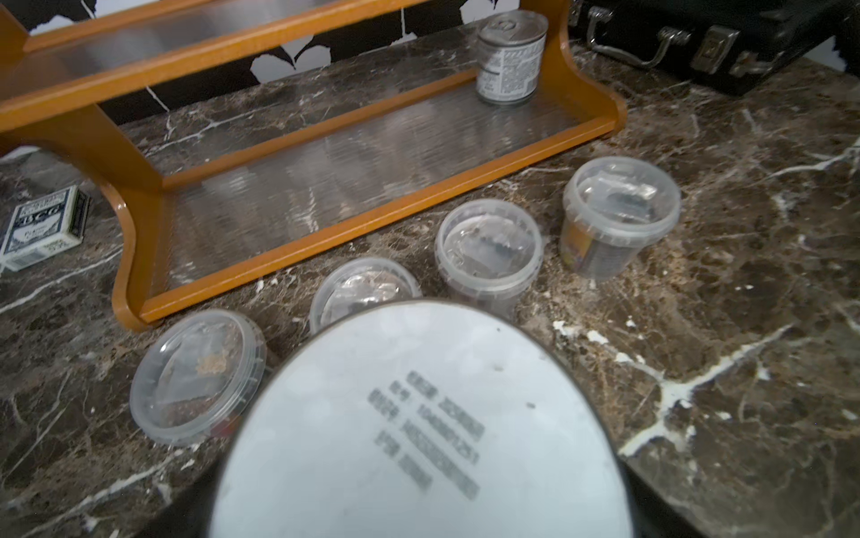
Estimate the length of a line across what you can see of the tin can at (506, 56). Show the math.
Actual size: about 7.4 cm
Endpoints: (474, 51), (541, 62)
Size in the image = sqrt((541 - 474)^2 + (62 - 51)^2) = 68 px
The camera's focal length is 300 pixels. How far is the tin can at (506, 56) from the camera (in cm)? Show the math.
Depth = focal length * actual size / size in the image = 300 * 7.4 / 68 = 32.6 cm
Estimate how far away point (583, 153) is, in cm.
32.4
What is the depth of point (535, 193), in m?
0.301
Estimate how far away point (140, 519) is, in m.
0.189
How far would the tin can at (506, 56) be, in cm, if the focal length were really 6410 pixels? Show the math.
Depth = focal length * actual size / size in the image = 6410 * 7.4 / 68 = 697.6 cm
